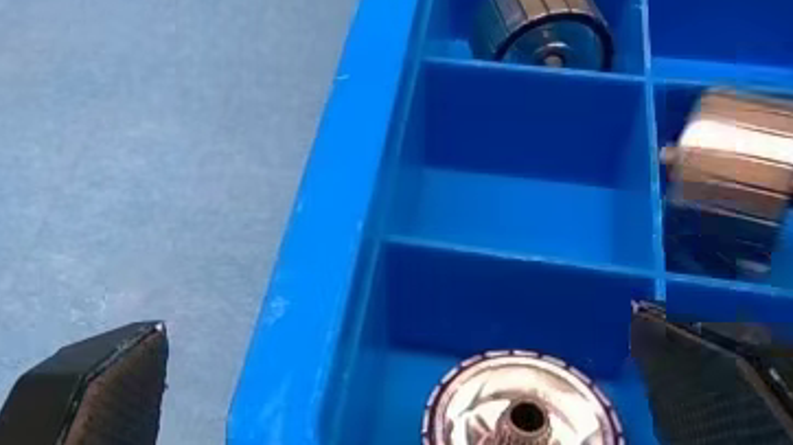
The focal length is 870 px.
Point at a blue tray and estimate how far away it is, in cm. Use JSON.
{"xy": [478, 207], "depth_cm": 22.6}
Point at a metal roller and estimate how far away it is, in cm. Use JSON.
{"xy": [537, 18], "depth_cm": 21.9}
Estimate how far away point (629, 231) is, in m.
0.20
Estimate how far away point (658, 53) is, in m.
0.25
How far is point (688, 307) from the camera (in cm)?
16.7
